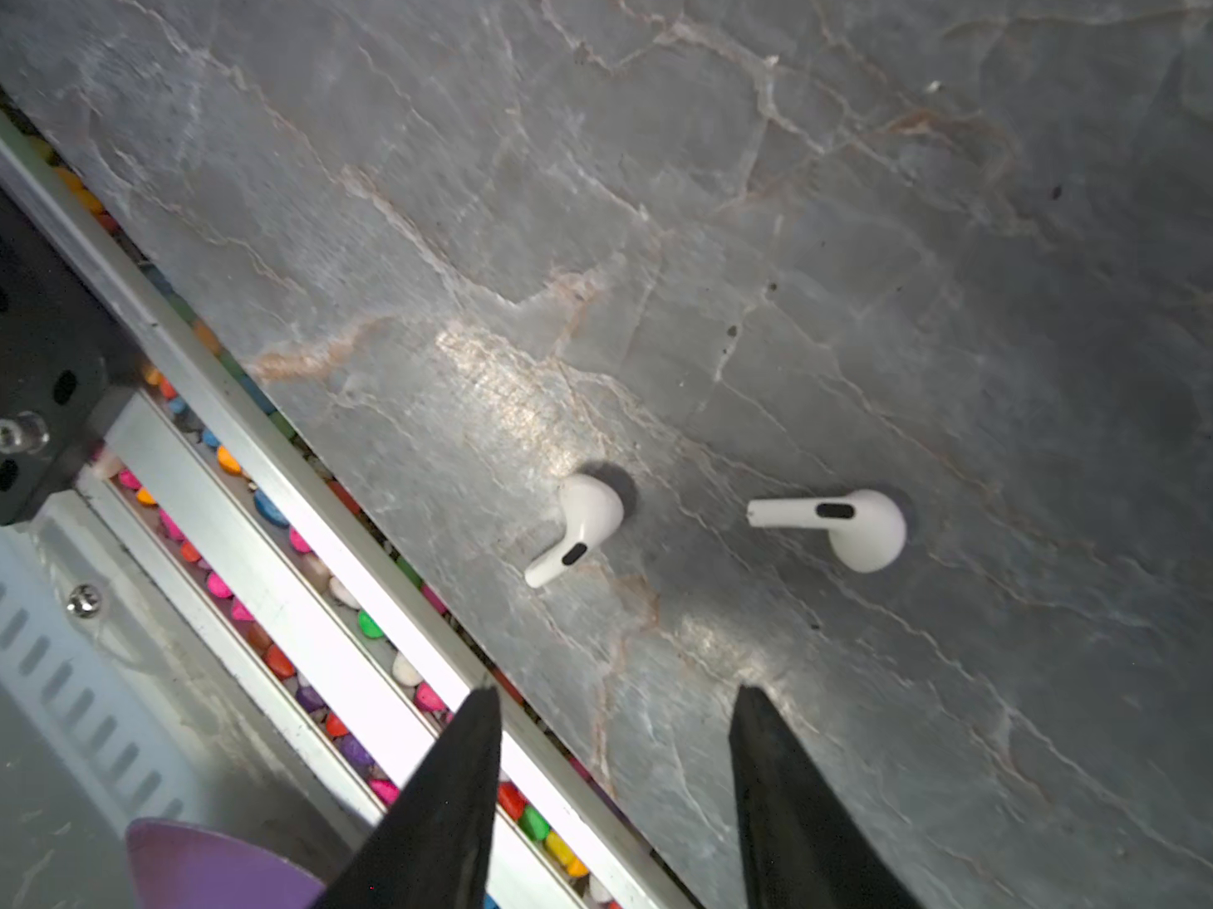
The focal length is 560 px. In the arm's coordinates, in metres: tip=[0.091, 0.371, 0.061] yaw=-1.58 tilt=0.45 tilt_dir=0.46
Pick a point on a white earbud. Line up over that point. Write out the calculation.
White earbud: at (864, 520)
Where the gripper would land: (648, 599)
Gap right in the image ≈ 0.047 m
Gap up in the image ≈ 0.024 m
Image right, in the arm's axes = (cos(yaw), sin(yaw)) = (cos(-1.58), sin(-1.58)) = (-0.009, -1.000)
Image up, in the arm's axes = (-sin(yaw), cos(yaw)) = (1.000, -0.009)
Move = gap right × image right + gap up × image up = 0.047 × (-0.009, -1.000) + 0.024 × (1.000, -0.009) = (0.024, -0.047) m
New position = tip + move = (0.091, 0.371) + (0.024, -0.047) = (0.115, 0.324) m
Distance to move = √(0.024² + (-0.047)²) = 0.053 m
Lined up before the move (within 0.02 m)? 0.053 ≥ 0.02, so no
